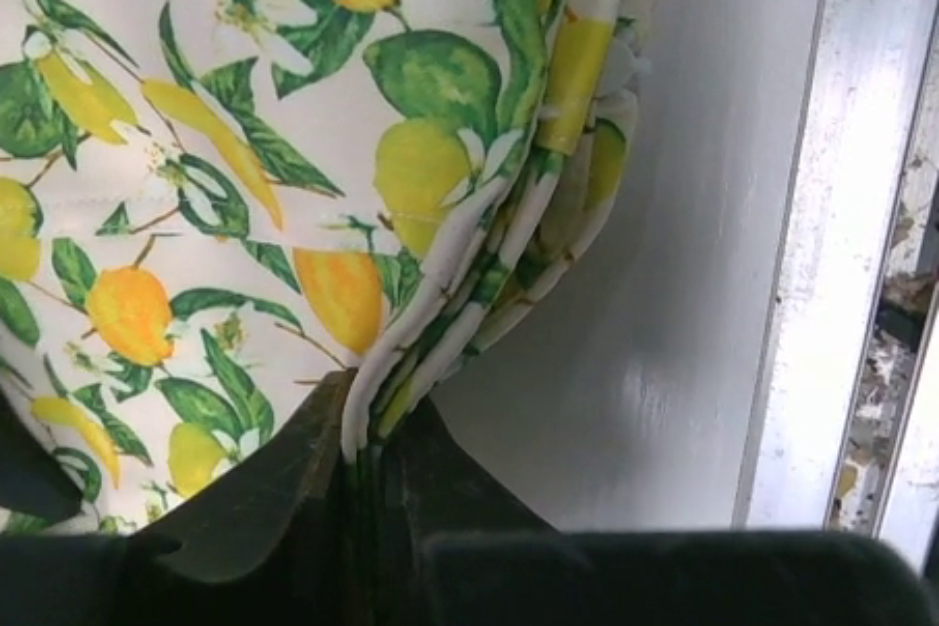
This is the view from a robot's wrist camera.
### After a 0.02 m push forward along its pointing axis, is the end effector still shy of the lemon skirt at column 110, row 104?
yes

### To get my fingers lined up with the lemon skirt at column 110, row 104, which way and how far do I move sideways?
1.9 in to the left

